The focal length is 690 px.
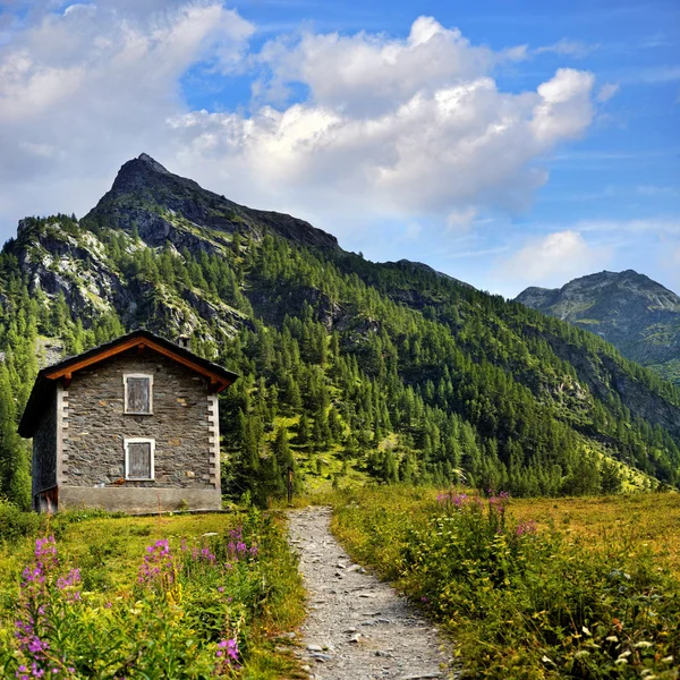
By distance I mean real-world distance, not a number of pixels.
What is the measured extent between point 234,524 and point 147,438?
1279 centimetres

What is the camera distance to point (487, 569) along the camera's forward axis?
10609 mm

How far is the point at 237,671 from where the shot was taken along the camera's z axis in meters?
7.25

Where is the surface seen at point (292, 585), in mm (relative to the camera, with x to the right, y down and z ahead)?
(-811, 4233, 11969)

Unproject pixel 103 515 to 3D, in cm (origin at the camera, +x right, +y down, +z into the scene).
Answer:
(-904, 670, 2653)

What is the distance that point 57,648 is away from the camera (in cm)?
558

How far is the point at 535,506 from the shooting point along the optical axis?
26.5 meters

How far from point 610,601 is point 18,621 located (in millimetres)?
5935

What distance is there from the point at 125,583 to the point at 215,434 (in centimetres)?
1759

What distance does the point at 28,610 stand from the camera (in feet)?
20.0

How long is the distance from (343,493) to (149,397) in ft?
36.1

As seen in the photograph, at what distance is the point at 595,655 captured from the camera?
21.7 feet

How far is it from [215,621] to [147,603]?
31.5 inches

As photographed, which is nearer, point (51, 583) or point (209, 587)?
point (51, 583)

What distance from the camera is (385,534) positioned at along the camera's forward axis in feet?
54.1

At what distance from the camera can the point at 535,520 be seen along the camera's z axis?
2038 cm

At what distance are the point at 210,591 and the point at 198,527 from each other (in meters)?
14.3

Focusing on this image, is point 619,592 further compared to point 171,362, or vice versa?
point 171,362

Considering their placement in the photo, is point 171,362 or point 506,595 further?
point 171,362

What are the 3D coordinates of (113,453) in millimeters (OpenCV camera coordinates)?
(-9369, 4720, 28750)

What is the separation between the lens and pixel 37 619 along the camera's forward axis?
19.8ft

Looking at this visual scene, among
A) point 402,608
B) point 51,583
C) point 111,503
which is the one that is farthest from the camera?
point 111,503

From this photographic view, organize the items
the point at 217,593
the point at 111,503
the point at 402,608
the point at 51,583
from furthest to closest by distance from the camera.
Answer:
1. the point at 111,503
2. the point at 402,608
3. the point at 217,593
4. the point at 51,583
